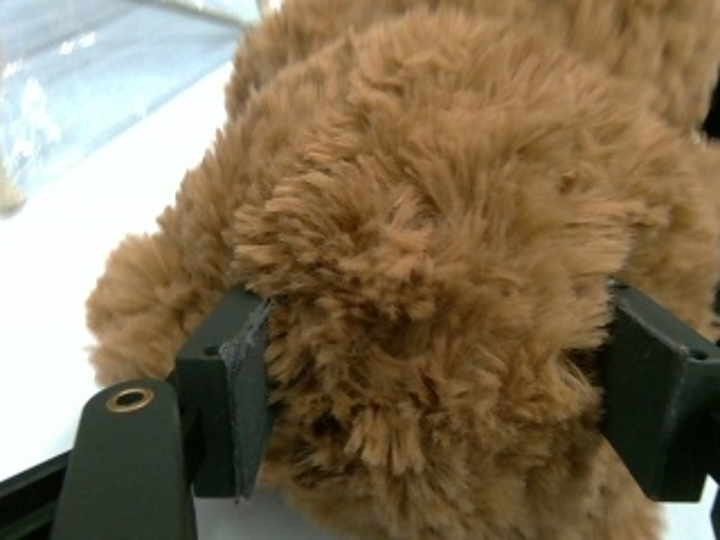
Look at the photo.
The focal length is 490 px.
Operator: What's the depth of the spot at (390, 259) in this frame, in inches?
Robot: ~3 inches
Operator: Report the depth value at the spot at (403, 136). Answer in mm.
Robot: ~76 millimetres
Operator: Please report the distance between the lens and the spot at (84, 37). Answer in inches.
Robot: ~14 inches
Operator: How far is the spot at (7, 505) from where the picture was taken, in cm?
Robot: ~6 centimetres
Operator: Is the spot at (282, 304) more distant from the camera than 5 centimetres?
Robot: Yes
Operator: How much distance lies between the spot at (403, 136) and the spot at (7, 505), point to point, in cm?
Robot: ~7 centimetres
